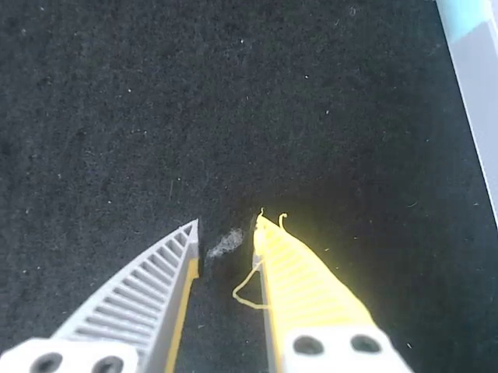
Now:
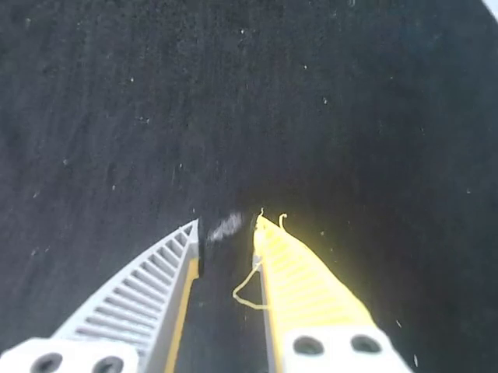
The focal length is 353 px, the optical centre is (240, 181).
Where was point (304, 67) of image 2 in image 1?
[305, 77]
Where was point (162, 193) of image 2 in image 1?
[160, 208]
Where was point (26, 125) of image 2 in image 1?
[18, 139]
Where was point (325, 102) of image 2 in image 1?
[327, 112]
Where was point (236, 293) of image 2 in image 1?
moved
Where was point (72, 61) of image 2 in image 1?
[68, 74]
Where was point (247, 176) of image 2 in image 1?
[248, 190]
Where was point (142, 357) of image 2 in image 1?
on the gripper
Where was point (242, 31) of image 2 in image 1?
[242, 41]
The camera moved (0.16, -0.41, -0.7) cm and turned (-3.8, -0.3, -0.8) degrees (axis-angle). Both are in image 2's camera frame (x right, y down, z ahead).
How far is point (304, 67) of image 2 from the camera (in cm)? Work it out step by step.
In image 1: (305, 77)
Lens distortion: small
Corrected for the turn = (305, 77) rotated by (3.8, 0.3, 0.8) degrees = (310, 52)
Parallax in y = 52 - 67 = -15 px
Pixels from centre = 52 - 181 = -129 px
Depth = (focal length * move down - pixels from centre * move ahead) / parallax = (353 * (-0.41) - (-129) * (-0.7)) / (-15) = (-144.73 - 90.3) / (-15) = -235.03 / (-15) = 15.7 cm
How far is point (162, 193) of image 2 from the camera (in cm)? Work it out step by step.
In image 1: (160, 208)
Lens distortion: small
Corrected for the turn = (160, 208) rotated by (3.8, 0.3, 0.8) degrees = (162, 183)
Parallax in y = 183 - 193 = -10 px
Pixels from centre = 183 - 181 = 2 px
Depth = (focal length * move down - pixels from centre * move ahead) / parallax = (353 * (-0.41) - 2 * (-0.7)) / (-10) = (-144.73 - (-1.4)) / (-10) = -143.33 / (-10) = 14.3 cm
